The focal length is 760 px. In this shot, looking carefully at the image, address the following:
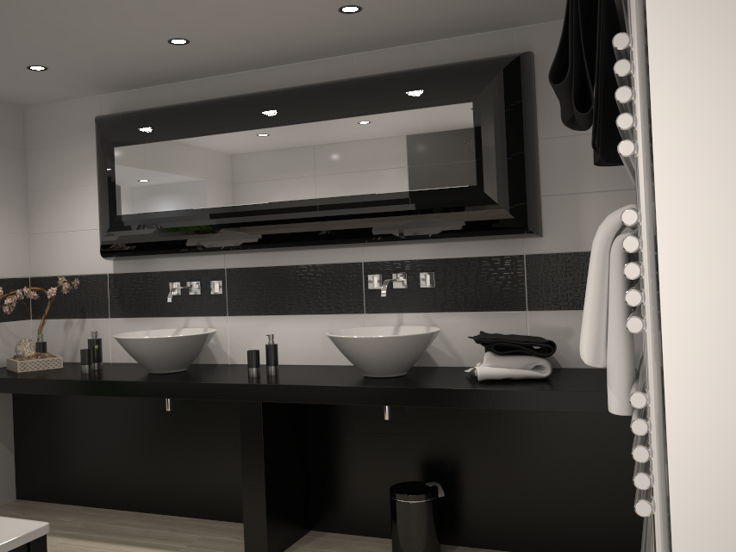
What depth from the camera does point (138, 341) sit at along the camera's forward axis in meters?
3.94

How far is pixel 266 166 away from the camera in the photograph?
400 centimetres

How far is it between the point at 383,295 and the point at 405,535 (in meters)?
1.12

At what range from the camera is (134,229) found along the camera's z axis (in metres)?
4.34

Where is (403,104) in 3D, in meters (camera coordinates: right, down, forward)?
(0.17, -0.84, 3.73)

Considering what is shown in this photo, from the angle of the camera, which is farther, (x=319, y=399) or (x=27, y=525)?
(x=319, y=399)

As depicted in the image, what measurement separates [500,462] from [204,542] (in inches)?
61.4

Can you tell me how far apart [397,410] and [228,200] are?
1.43m

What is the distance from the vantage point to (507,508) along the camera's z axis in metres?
3.67

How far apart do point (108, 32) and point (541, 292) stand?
2.41 metres

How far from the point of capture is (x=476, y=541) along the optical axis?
12.2 feet

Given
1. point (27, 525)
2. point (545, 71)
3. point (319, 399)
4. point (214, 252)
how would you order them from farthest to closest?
point (214, 252) → point (545, 71) → point (319, 399) → point (27, 525)

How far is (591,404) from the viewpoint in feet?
10.0

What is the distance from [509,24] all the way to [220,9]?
4.62 feet

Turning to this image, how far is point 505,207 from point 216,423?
198 cm

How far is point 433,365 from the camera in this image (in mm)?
3975

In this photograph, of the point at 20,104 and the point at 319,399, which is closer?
the point at 319,399

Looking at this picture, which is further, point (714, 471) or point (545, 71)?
point (545, 71)

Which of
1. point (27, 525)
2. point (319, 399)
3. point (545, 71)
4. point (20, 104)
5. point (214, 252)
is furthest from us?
point (20, 104)

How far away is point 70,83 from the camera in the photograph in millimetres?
4388

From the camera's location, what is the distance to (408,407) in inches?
151

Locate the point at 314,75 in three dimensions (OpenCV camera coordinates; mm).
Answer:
(-292, -1105, 4174)

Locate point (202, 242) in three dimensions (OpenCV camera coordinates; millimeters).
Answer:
(-927, -188, 4232)
